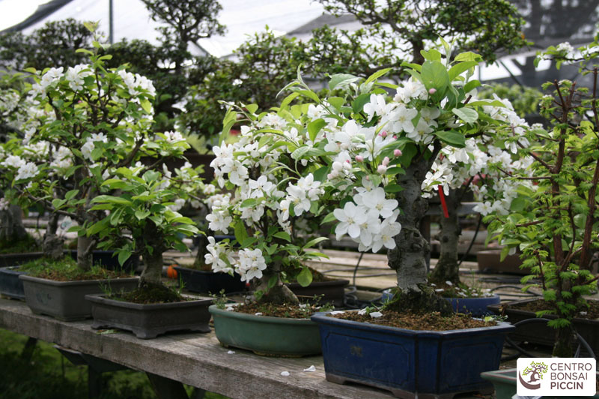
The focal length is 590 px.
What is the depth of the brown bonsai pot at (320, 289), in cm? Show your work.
Endpoints: (287, 285), (345, 297)
Actual span ≈ 26.8 cm
Apparent span = √((345 - 287)² + (297 - 285)²) = 59 px
Distance from the camera = focal length · actual span / apparent span = 590 · 26.8 / 59 = 268.0 cm
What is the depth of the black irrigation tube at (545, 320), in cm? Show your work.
Endpoints: (506, 341), (591, 346)
Actual span ≈ 24.5 cm
Apparent span = √((591 - 506)² + (346 - 341)²) = 85 px
Distance from the camera = focal length · actual span / apparent span = 590 · 24.5 / 85 = 170.1 cm
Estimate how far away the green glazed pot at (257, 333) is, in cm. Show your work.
Endpoints: (213, 323), (321, 343)
Actual span ≈ 33.3 cm
Apparent span = √((321 - 213)² + (343 - 323)²) = 110 px
Distance from the camera = focal length · actual span / apparent span = 590 · 33.3 / 110 = 178.6 cm
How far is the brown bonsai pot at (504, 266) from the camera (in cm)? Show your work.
Endpoints: (478, 267), (529, 270)
Actual span ≈ 36.4 cm
Apparent span = √((529 - 478)² + (270 - 267)²) = 51 px
Distance from the camera = focal length · actual span / apparent span = 590 · 36.4 / 51 = 421.1 cm
